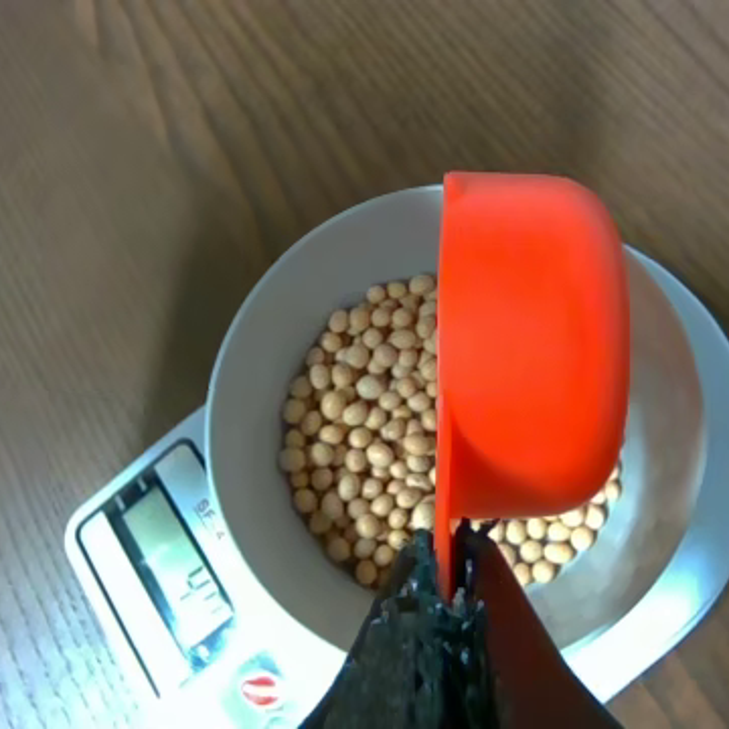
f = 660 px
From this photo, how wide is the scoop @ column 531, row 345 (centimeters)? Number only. 2.6
